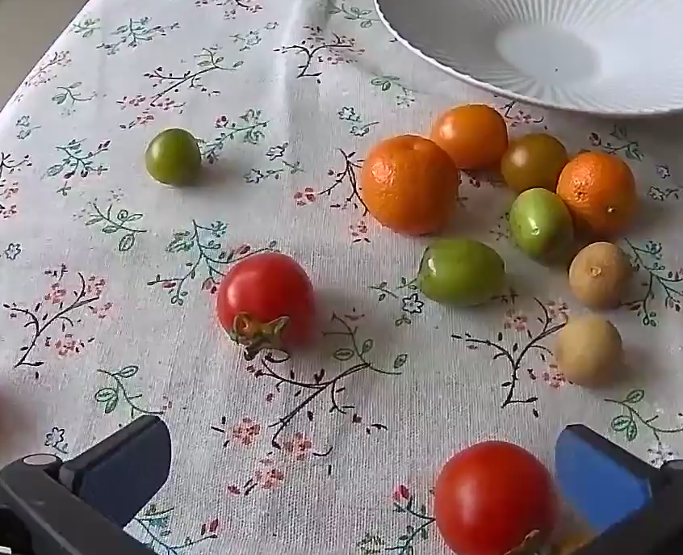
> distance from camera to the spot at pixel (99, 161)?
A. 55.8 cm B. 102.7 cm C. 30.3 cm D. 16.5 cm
C
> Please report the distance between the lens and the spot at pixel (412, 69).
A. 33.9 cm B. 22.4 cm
A
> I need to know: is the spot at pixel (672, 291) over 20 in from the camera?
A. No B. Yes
A
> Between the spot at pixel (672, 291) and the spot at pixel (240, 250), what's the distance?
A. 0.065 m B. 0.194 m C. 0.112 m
B
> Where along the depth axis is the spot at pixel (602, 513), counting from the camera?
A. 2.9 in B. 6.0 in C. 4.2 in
C
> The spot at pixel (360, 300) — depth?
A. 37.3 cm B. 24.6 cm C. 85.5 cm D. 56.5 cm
B
